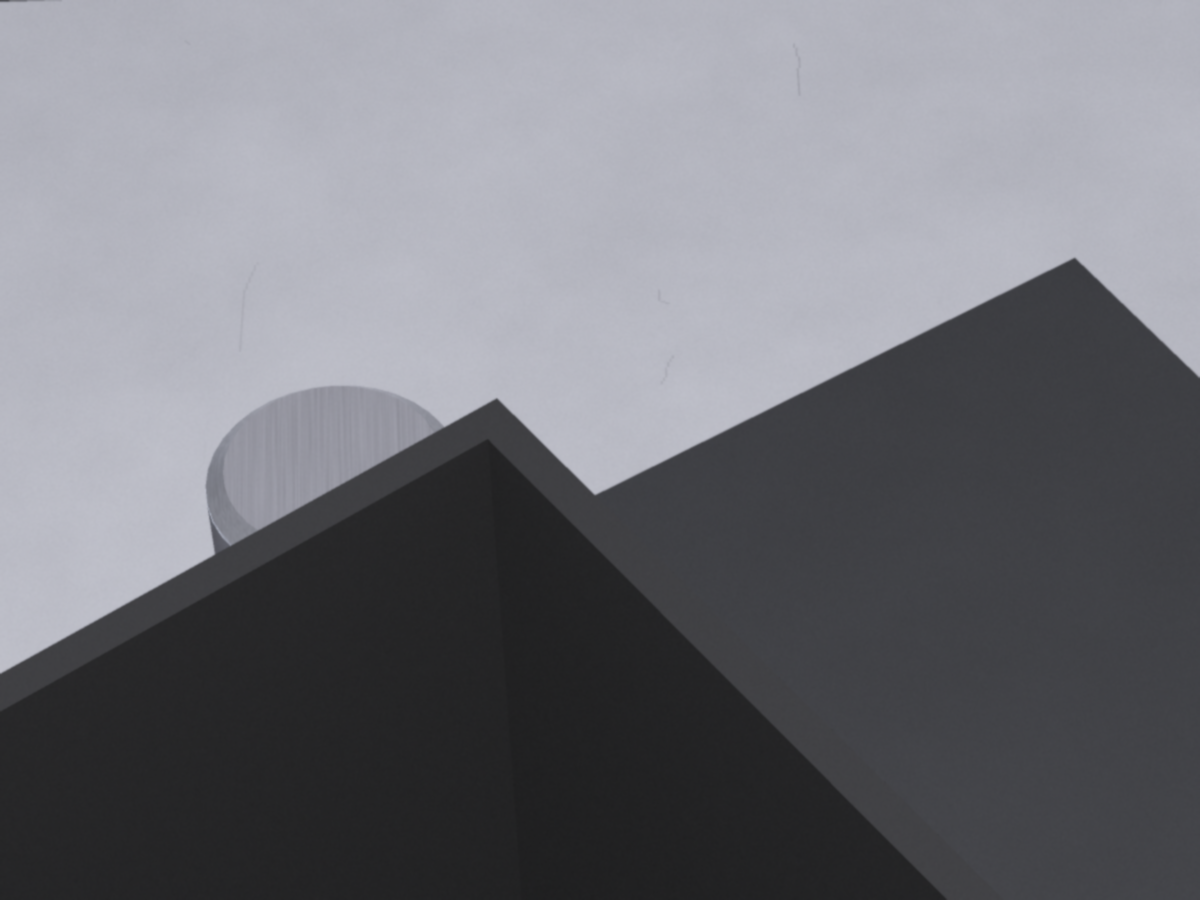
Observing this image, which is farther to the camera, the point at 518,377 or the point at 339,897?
the point at 518,377

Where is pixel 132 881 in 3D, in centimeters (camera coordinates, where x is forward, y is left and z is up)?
(76.8, 9.3, -8.6)

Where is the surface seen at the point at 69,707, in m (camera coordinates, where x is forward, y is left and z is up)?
(0.721, 0.099, -0.048)

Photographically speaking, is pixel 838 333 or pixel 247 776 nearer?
pixel 247 776

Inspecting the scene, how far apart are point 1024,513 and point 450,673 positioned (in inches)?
6.90

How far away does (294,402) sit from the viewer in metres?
0.809

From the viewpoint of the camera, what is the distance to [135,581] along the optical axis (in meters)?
0.953

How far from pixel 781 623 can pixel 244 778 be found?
0.163 meters

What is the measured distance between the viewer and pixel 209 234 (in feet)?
3.395

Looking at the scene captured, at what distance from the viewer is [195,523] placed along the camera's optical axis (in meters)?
0.966

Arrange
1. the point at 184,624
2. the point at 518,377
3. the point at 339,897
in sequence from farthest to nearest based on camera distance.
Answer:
the point at 518,377, the point at 339,897, the point at 184,624

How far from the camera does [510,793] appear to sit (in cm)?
83.5

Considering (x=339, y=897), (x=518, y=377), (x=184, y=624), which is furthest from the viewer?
(x=518, y=377)

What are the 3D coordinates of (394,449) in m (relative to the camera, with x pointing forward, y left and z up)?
(0.799, 0.042, 0.000)

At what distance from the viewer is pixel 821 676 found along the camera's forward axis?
87.5 cm

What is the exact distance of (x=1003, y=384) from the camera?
0.934m

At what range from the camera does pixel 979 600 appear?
0.889 meters

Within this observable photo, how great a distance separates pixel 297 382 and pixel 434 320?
4.1cm

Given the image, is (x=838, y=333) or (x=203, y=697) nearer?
(x=203, y=697)

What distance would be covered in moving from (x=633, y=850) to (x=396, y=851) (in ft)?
0.190

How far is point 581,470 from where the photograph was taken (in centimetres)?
97.4

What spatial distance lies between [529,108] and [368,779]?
31.4 centimetres

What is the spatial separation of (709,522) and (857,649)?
0.168ft
